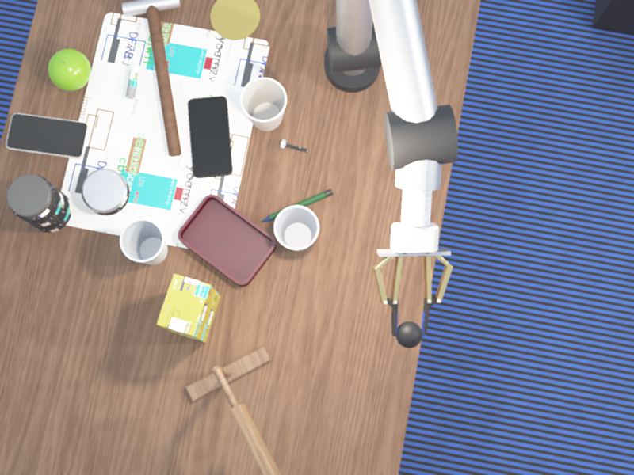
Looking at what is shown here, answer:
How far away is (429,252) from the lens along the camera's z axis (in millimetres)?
1340

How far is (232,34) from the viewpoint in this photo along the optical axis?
1.815 m

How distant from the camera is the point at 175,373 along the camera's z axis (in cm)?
170.4

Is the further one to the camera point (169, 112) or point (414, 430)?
point (414, 430)

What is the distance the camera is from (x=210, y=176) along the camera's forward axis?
1.762m

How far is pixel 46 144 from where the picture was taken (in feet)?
5.817

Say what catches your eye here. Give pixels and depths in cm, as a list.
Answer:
- cup (264, 103): 179.0 cm
- coaster (234, 18): 182.1 cm

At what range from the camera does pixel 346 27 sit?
1593mm

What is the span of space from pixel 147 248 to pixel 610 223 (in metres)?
1.431

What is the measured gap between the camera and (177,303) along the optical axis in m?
1.560

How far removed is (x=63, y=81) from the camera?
1.743m

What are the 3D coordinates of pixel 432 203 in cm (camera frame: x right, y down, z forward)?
(21.8, -6.4, 175.8)

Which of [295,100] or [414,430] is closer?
[295,100]

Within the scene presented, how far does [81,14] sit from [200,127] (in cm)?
33.6

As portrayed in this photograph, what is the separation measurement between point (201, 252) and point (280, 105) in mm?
314

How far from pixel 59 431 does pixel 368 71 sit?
0.876 m

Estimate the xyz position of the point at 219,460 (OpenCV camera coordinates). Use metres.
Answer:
(-0.176, 0.402, 1.675)

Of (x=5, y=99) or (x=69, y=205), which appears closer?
(x=69, y=205)
